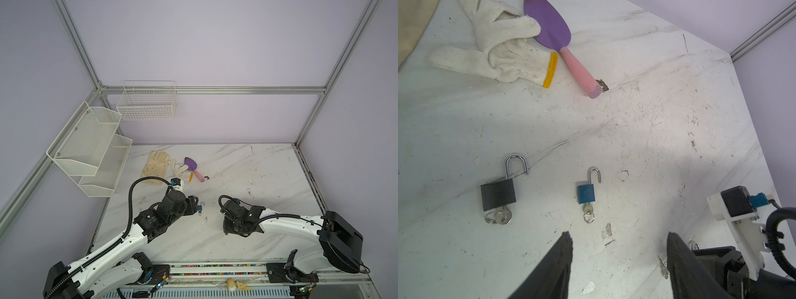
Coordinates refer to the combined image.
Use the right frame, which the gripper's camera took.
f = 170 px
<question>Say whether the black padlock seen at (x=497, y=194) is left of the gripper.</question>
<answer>Yes</answer>
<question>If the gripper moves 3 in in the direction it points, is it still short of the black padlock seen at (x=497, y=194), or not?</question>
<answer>Yes</answer>
